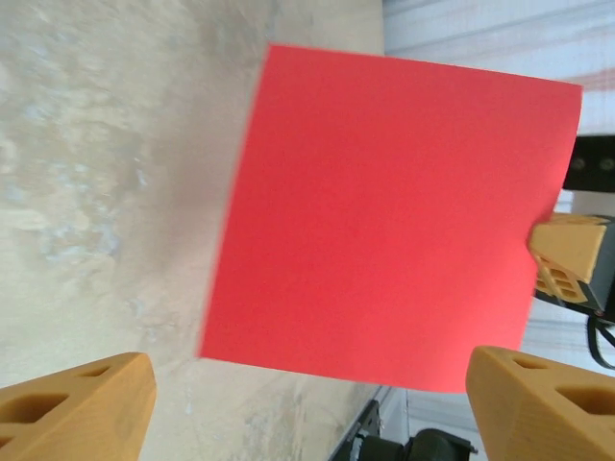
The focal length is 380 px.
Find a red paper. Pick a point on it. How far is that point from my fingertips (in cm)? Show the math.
Where the fingertips would meet: at (306, 364), depth: about 9.4 cm
Red paper: at (396, 182), depth: about 20.4 cm
Ahead = object depth - fingertip depth = 20.4 - 9.4 = 11.0 cm
Right of the fingertips: about 5.0 cm
Down from the fingertips: about -5.9 cm
Straight-line distance = sqrt(ahead^2 + right^2 + down^2) = sqrt(11.0^2 + 5.0^2 + (-5.9)^2) = 13.4 cm
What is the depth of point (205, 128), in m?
0.279
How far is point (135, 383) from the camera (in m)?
0.086
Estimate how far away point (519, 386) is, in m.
0.073
